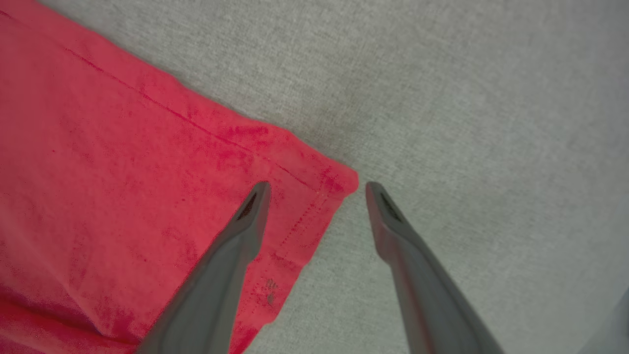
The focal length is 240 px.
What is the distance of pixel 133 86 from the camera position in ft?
0.360

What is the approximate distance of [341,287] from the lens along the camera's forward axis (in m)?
0.144

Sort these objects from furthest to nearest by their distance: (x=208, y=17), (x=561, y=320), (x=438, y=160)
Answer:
(x=561, y=320)
(x=438, y=160)
(x=208, y=17)

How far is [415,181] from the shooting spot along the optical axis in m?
0.132

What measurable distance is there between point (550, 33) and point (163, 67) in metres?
0.204

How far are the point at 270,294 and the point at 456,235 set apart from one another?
115 mm

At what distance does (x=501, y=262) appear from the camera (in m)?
0.149

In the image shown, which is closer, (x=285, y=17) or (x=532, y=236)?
(x=285, y=17)

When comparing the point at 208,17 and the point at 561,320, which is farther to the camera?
the point at 561,320

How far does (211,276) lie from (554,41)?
0.200m

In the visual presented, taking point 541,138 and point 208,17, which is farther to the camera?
point 541,138

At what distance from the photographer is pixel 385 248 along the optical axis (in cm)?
8.2

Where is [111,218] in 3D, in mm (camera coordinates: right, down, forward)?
(-105, 24, 122)

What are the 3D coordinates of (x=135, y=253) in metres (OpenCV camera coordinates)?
(-0.096, 0.044, 0.127)

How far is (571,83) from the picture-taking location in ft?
0.425

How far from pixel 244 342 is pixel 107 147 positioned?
0.134 meters

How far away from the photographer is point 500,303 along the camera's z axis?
0.158 meters

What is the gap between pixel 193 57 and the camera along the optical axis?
4.38 inches

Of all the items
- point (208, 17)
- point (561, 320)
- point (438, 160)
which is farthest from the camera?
point (561, 320)

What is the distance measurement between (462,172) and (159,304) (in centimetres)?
18.8

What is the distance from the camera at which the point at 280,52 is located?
0.373 feet

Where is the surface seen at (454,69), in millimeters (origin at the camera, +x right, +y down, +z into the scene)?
(74, -53, 122)

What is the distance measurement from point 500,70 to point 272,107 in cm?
12.2
